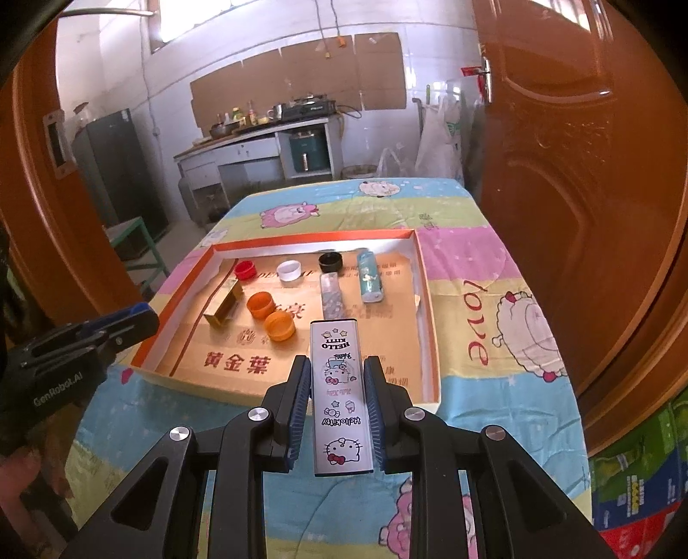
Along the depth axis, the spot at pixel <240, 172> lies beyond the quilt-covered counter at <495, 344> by 64.0 in.
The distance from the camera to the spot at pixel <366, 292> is 10.6 in.
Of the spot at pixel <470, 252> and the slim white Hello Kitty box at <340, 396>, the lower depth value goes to the slim white Hello Kitty box at <340, 396>.
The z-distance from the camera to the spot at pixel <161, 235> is 92.1 in.
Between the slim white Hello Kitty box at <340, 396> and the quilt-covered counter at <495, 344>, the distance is 7.0 in.
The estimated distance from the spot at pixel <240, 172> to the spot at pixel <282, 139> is 22.1 in.
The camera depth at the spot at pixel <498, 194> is 30.2 in.
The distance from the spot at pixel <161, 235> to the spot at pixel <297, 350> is 113.6 in.
